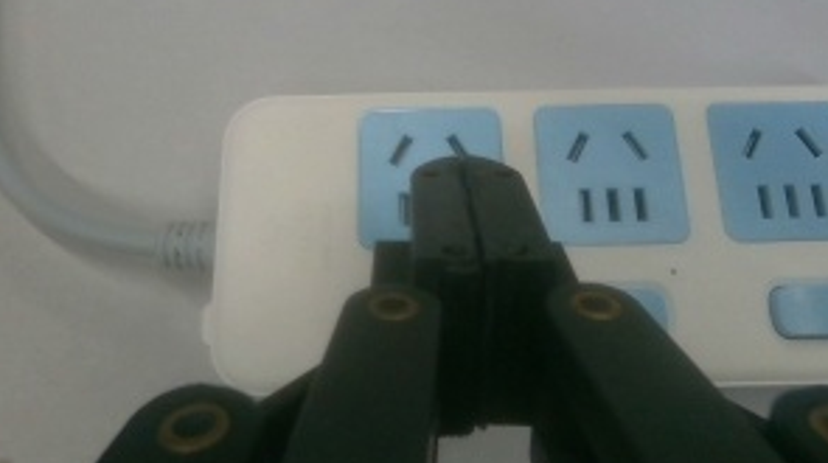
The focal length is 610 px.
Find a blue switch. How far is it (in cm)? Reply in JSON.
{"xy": [815, 307], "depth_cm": 13.2}
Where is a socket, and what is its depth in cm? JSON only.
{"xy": [394, 178], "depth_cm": 14.3}
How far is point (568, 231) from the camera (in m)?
0.139
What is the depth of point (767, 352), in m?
0.132
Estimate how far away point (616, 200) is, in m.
0.141
